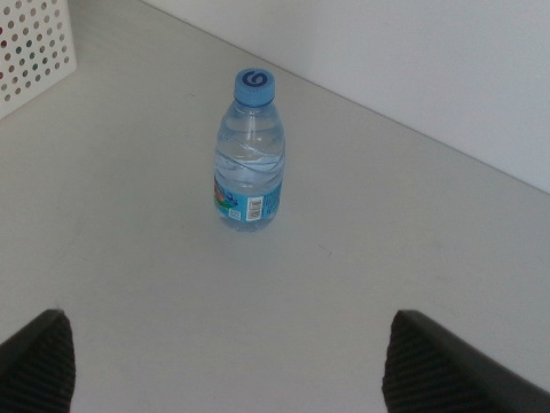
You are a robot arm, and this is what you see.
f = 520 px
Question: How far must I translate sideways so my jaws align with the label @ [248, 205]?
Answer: right: 3.2 cm

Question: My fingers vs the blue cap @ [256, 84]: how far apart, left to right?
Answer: right: 3.2 cm

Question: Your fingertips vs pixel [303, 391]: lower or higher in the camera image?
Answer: higher

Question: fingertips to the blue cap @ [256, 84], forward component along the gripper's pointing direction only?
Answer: 31.4 cm

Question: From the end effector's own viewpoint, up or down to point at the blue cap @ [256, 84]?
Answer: up

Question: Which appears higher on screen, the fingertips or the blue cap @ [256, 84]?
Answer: the blue cap @ [256, 84]

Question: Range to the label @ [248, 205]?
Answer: 47.7 cm

